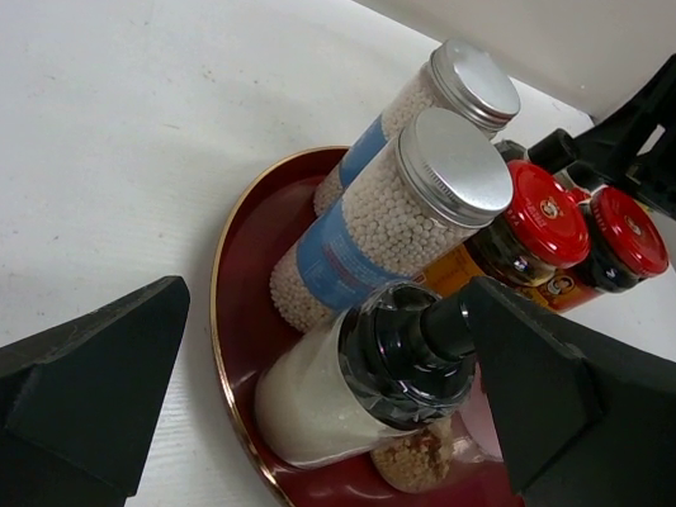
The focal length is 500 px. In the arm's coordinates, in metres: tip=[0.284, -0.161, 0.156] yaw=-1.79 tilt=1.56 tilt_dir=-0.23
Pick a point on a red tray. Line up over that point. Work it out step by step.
Red tray: at (338, 497)
Going straight down, the gripper lands at: (176, 420)
Error right in the picture ≈ 0.092 m
Error up in the picture ≈ -0.027 m
Picture right, in the arm's axes = (cos(yaw), sin(yaw)) = (cos(-1.79), sin(-1.79)) = (-0.217, -0.976)
Picture up, in the arm's axes = (-sin(yaw), cos(yaw)) = (0.976, -0.217)
Move = error right × picture right + error up × picture up = 0.092 × (-0.217, -0.976) + (-0.027) × (0.976, -0.217) = (-0.046, -0.084) m
Goal = tip + move = (0.284, -0.161) + (-0.046, -0.084) = (0.238, -0.245) m
Length of the move = √((-0.046)² + (-0.084)²) = 0.096 m
Already lined up (within 0.02 m)? 0.096 ≥ 0.02, so no
